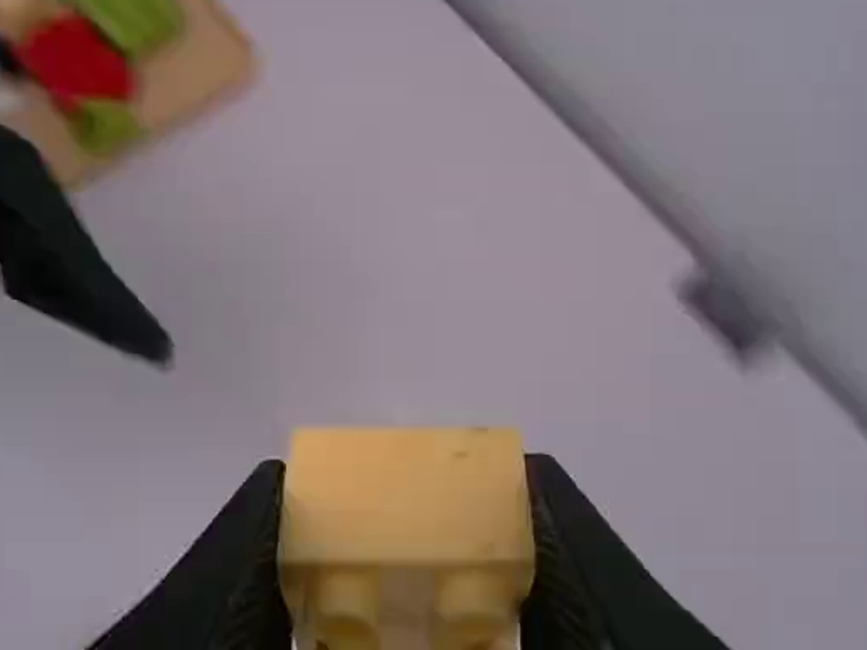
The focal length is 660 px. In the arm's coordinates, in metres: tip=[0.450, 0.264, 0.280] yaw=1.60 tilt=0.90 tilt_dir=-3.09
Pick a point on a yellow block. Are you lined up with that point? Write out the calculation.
Yellow block: at (408, 500)
Spot straight below the gripper: (414, 495)
Offset right in the image ≈ 0.000 m
Offset up in the image ≈ -0.002 m
Image right, in the arm's axes = (cos(yaw), sin(yaw)) = (cos(1.60), sin(1.60)) = (-0.029, 1.000)
Image up, in the arm's axes = (-sin(yaw), cos(yaw)) = (-1.000, -0.029)
Move = offset right × image right + offset up × image up = 0.000 × (-0.029, 1.000) + (-0.002) × (-1.000, -0.029) = (0.002, 0.000) m
Goal = tip + move = (0.450, 0.264) + (0.002, 0.000) = (0.452, 0.264) m
Length of the move = √(0.002² + 0.000²) = 0.002 m
Lined up (within 0.02 m)? 0.002 < 0.02, so yes
